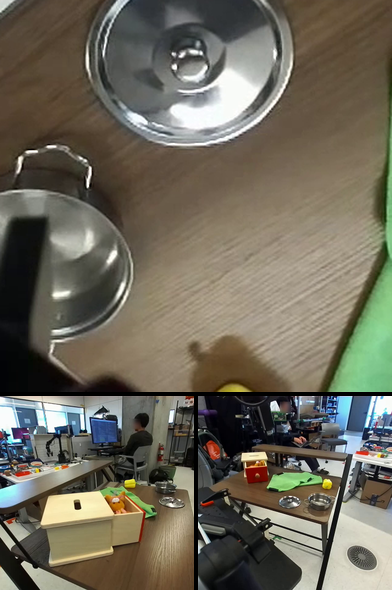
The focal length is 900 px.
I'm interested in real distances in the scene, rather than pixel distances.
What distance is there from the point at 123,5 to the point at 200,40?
0.133ft

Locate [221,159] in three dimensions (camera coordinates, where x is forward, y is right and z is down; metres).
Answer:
(0.466, 0.013, -0.019)

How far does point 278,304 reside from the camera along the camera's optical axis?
521 millimetres

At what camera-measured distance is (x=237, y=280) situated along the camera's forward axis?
20.09 inches

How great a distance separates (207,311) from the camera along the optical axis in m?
0.524

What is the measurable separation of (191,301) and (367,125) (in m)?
0.145

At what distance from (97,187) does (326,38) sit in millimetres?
142

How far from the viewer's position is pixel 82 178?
0.468 metres

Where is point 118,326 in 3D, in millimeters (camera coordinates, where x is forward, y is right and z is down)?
(529, -46, 76)

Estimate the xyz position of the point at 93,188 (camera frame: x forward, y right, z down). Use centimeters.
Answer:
(47.1, -5.4, -0.4)

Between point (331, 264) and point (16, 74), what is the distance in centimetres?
20.3

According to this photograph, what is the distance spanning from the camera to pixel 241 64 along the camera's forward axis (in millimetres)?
431

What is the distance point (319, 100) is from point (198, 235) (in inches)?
4.00

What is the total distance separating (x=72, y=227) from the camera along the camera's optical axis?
47.5 cm

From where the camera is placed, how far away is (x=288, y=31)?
0.423 m

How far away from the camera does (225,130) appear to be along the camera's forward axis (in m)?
0.450

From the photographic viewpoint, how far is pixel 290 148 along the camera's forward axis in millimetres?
463
